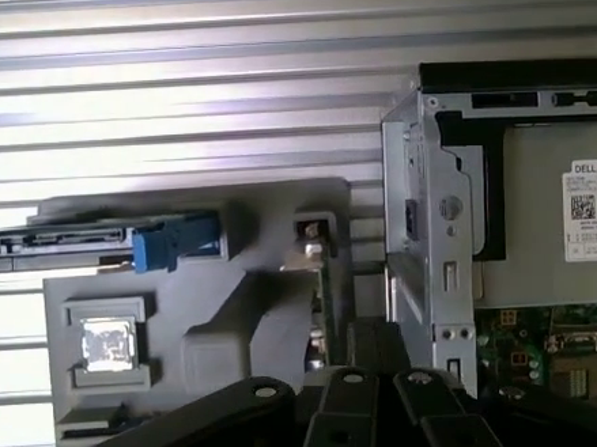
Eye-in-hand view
**the processor chip seen at (108, 337) how wide
Measure in inches. Answer in JSON.**
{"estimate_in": 1.4}

**How far away from the viewer does the processor chip seen at (108, 337) sit in inches? Answer in JSON.**
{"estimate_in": 14.2}

